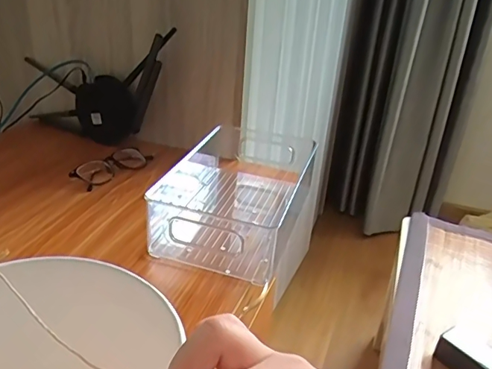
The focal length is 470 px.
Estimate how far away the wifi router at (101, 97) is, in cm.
81.2
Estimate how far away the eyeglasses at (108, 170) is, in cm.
73.6
